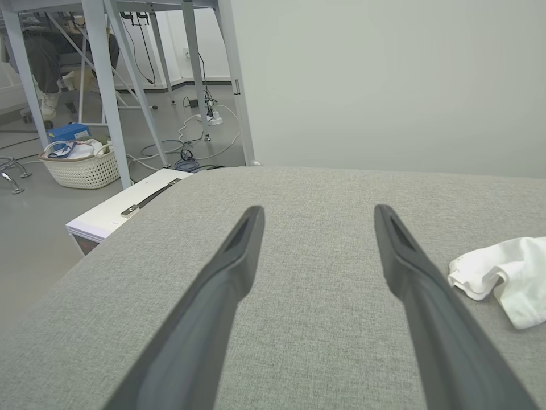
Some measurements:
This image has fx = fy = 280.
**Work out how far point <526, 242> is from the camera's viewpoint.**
19.7 cm.

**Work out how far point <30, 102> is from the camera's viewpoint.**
143.3 cm.

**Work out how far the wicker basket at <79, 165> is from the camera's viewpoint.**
123.1 cm.

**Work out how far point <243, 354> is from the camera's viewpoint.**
21.0 cm.

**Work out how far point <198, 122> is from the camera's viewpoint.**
203.3 cm.

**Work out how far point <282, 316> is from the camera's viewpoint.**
22.9 cm.

